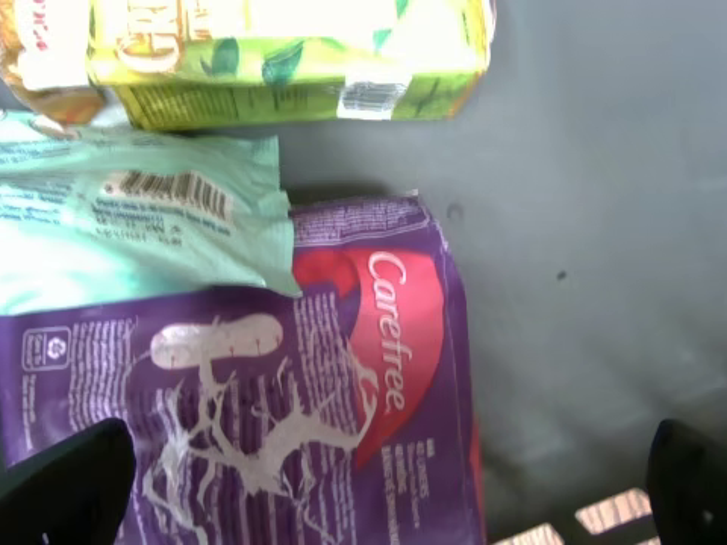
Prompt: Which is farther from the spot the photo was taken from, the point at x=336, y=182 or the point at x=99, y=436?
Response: The point at x=336, y=182

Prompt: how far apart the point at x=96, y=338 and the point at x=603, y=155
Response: 7.3 in

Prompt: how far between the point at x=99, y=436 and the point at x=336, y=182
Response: 4.7 in

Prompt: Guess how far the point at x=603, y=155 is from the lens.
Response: 7.5 in

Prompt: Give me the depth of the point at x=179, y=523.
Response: 4.4 in

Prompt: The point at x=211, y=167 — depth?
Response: 5.3 in

